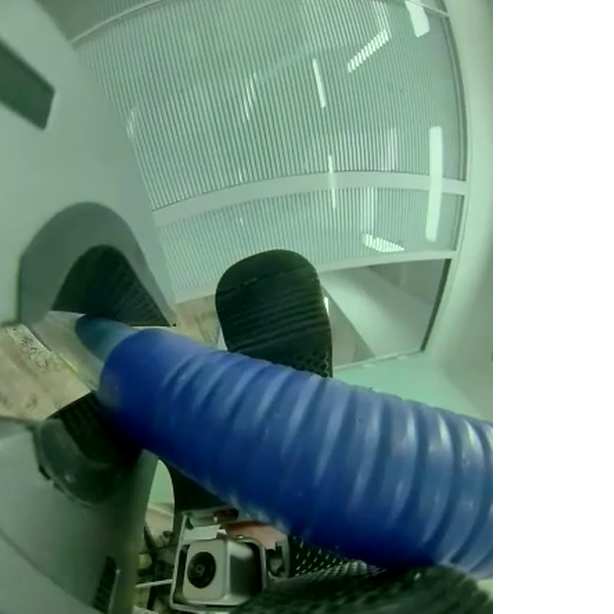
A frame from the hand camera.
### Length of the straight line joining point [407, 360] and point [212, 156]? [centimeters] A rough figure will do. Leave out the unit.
208

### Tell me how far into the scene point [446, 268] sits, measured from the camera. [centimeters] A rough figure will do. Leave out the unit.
115

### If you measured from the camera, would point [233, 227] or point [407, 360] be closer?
point [233, 227]

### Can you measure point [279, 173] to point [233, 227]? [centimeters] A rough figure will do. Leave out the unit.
36

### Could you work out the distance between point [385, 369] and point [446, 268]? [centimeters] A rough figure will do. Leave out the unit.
96

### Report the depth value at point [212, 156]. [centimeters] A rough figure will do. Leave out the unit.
96

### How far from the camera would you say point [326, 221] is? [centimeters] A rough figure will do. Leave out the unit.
109

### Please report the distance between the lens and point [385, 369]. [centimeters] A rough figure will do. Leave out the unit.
148

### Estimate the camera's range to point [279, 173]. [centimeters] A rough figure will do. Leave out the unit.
99

